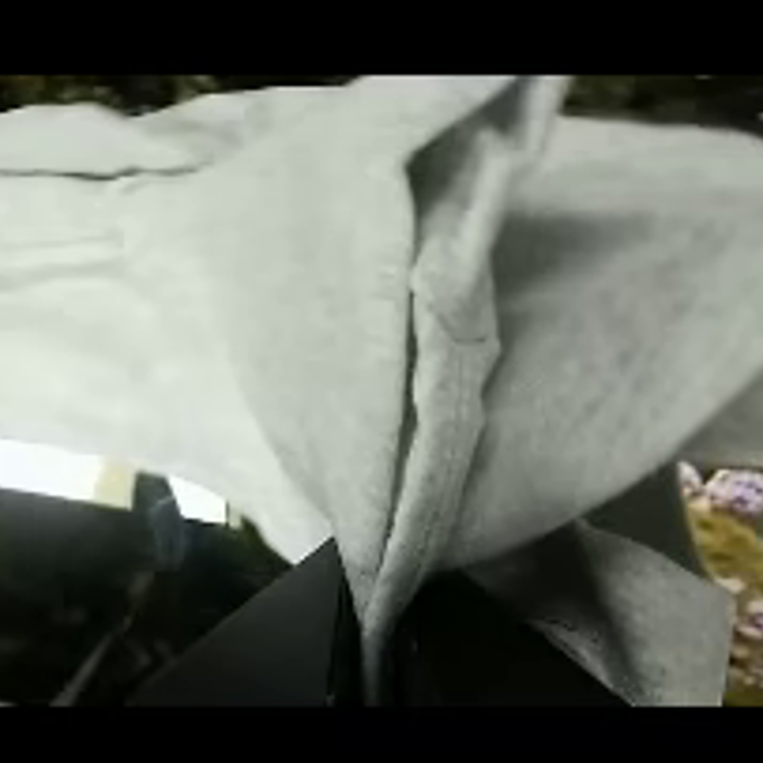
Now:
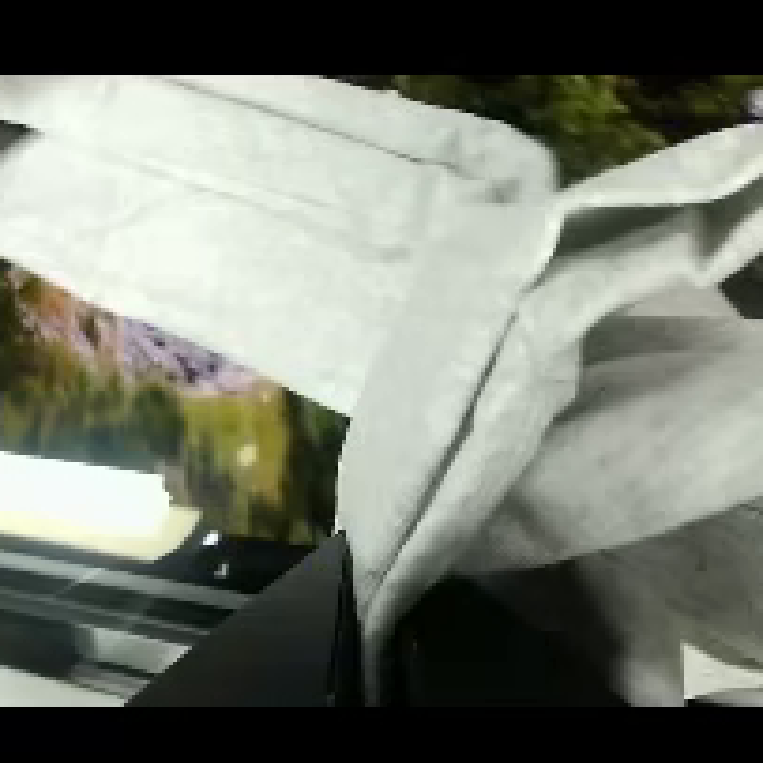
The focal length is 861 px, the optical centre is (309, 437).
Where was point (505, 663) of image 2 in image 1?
on the gripper
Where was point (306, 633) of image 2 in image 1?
on the gripper
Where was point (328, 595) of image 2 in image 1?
on the gripper
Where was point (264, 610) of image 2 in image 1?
on the gripper
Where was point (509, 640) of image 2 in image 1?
on the gripper
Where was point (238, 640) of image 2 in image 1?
on the gripper
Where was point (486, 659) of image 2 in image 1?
on the gripper
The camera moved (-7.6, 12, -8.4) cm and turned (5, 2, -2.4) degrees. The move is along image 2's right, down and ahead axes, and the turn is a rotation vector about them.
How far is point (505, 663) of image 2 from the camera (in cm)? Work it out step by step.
Match in image 1: it moves with the camera, so can't triangulate
Depth by eye ~ 11.4 cm
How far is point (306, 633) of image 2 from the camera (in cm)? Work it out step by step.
Match in image 1: it moves with the camera, so can't triangulate
Depth by eye ~ 12.6 cm
